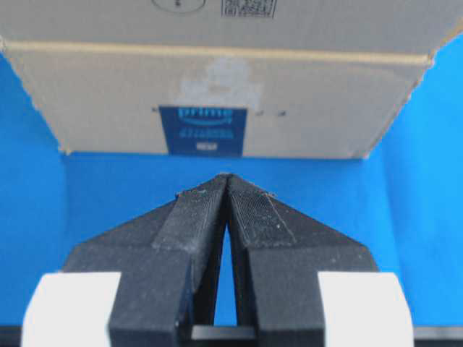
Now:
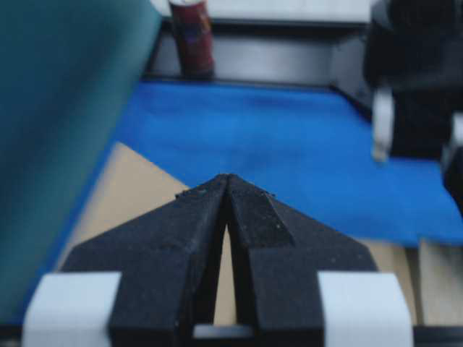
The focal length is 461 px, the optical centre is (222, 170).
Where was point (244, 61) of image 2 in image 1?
out of view
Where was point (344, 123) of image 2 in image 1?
out of view
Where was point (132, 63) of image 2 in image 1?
out of view
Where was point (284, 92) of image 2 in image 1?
out of view
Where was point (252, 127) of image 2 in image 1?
out of view
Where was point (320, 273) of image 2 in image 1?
on the gripper
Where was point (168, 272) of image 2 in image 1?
on the gripper
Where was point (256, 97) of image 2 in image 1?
out of view
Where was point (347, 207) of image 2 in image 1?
out of view
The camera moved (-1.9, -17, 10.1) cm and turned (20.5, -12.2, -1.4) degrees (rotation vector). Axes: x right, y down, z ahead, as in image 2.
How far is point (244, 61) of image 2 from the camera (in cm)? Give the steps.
Same point in image 1: out of view, so can't triangulate
Estimated depth ≈ 62.5 cm
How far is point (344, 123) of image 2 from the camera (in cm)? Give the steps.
Same point in image 1: out of view, so can't triangulate
Estimated depth ≈ 52.2 cm
